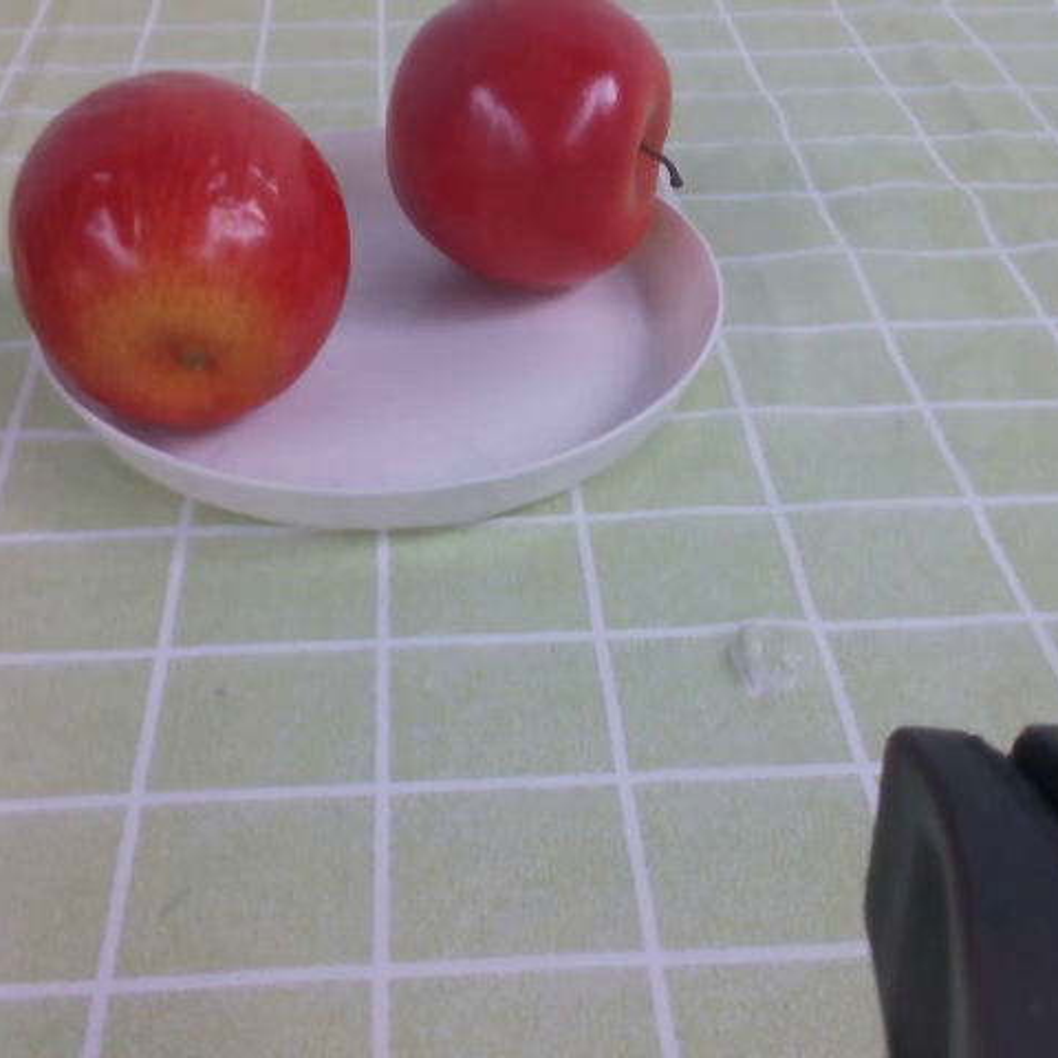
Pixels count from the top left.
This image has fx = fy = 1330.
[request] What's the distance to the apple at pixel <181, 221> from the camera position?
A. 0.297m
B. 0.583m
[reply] A
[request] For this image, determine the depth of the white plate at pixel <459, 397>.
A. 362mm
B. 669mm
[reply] A
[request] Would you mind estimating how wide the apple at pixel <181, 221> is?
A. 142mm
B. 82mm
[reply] B
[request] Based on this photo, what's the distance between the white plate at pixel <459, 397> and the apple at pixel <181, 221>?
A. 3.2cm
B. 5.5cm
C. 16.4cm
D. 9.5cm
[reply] D
